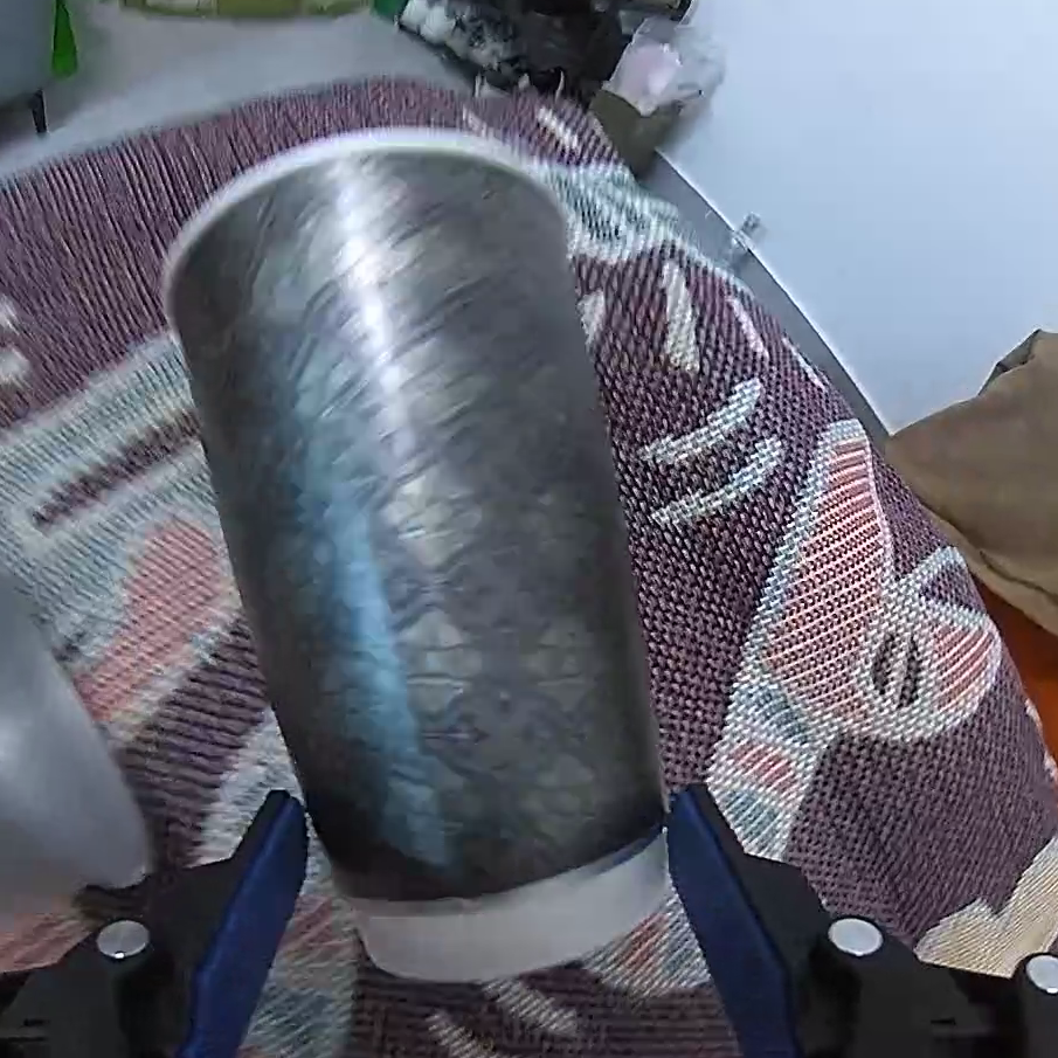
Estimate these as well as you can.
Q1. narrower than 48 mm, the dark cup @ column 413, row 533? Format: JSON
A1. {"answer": false}

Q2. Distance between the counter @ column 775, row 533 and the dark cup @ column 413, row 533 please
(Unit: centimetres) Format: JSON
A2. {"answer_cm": 12.5}

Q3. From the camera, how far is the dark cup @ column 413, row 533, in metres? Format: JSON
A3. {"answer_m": 0.097}

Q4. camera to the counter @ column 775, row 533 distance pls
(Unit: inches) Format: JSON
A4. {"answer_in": 7.2}

